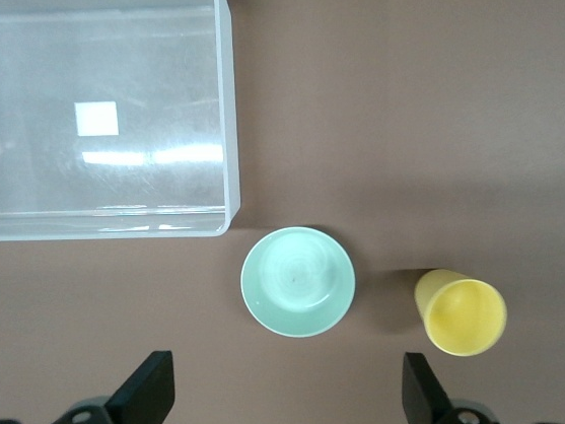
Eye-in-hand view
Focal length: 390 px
Input: If someone wants to set a spoon beside the cup on the same side as the gripper, which side, right or left, in the camera's view should they use?
Output: left
Input: If someone wants the gripper to back off from the cup, which way, right or left, should they move it in the camera's view?
Output: left
